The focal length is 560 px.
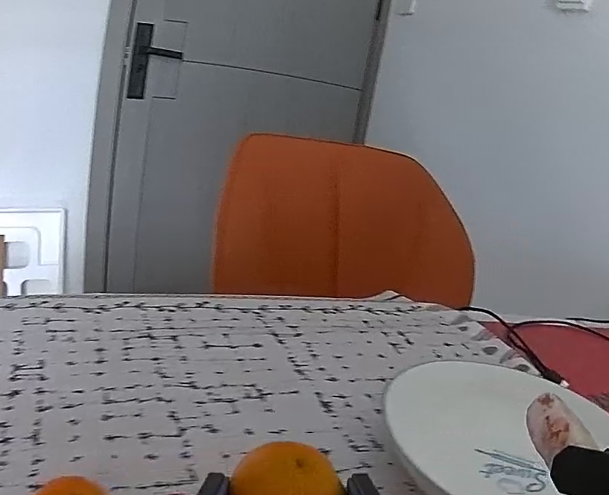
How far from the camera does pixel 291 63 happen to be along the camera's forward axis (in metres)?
1.740

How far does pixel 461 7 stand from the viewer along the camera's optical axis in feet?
4.715

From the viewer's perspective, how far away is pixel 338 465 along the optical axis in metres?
0.324

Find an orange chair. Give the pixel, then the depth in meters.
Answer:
[342, 223], 0.916 meters

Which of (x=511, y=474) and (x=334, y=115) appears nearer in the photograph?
(x=511, y=474)

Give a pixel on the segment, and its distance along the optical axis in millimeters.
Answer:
(558, 432), 201 millimeters

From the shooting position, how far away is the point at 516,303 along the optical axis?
1219mm

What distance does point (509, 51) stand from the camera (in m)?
1.265

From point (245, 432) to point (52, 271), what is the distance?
1.472m

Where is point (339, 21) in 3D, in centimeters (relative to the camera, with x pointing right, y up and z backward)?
(11.7, 76.4, -175.4)

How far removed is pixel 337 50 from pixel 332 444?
1647 mm

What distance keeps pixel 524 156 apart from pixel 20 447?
1208 millimetres

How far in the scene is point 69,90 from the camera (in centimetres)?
151.2

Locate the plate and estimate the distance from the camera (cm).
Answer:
(454, 424), 37.5 cm

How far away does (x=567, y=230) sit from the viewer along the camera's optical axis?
1.091 m

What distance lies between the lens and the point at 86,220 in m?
1.630

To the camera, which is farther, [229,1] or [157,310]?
[229,1]

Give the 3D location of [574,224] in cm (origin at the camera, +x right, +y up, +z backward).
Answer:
(56.4, 6.9, -107.6)

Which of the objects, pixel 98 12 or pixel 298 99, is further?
pixel 298 99

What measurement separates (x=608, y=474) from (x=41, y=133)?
167.8cm
